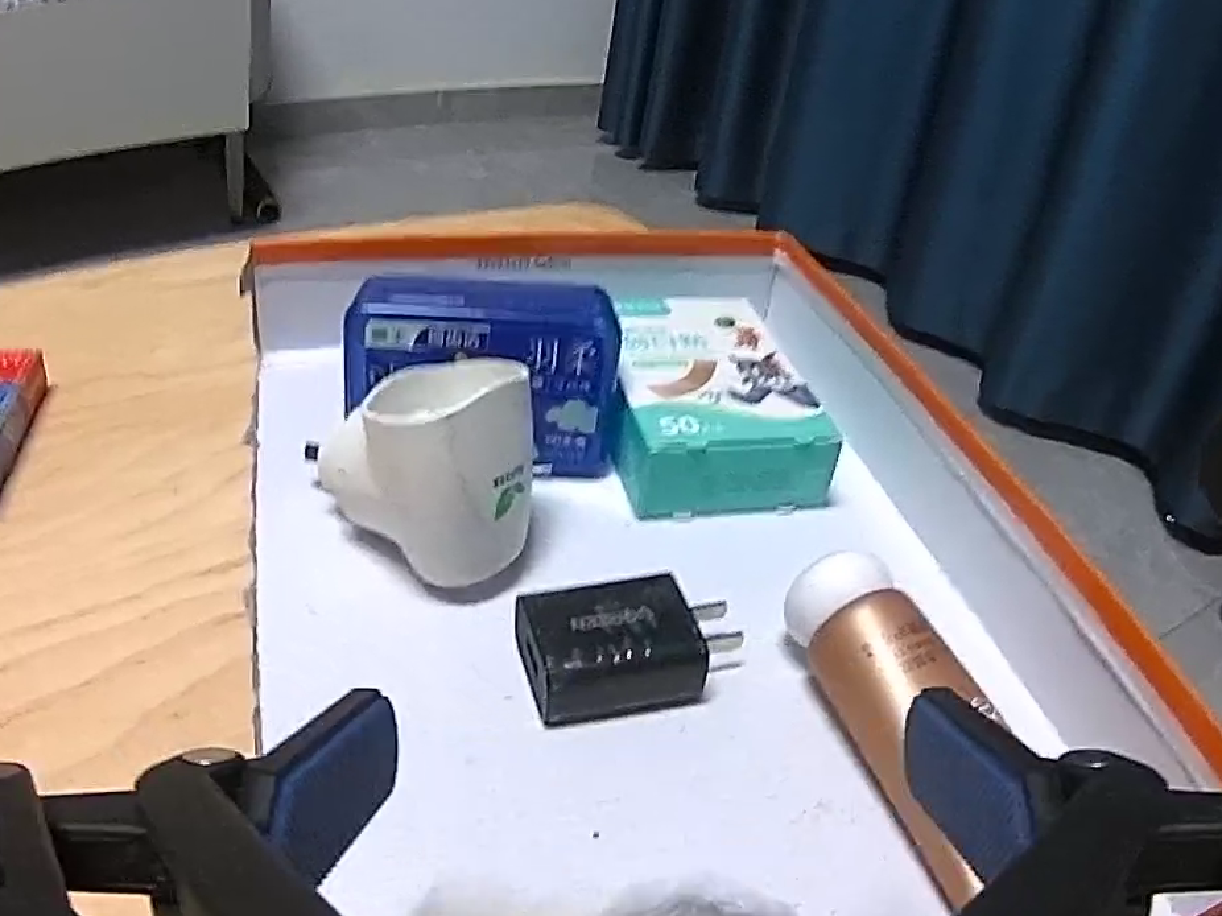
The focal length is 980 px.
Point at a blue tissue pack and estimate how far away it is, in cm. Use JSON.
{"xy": [572, 368], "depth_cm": 30.1}
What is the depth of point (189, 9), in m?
0.98
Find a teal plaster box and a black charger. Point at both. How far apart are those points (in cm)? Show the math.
Teal plaster box: at (725, 411), depth ~ 30.9 cm
Black charger: at (612, 648), depth ~ 24.4 cm
Difference across the image ~ 7.2 cm
Depth difference = 30.9 - 24.4 = 6.5 cm
Total distance = sqrt(difference across the image**2 + depth difference**2) = sqrt(7.2**2 + 6.5**2) = 9.7 cm
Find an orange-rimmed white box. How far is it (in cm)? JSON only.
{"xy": [989, 490], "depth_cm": 28.9}
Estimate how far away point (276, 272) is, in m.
0.34
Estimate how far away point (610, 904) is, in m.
0.21
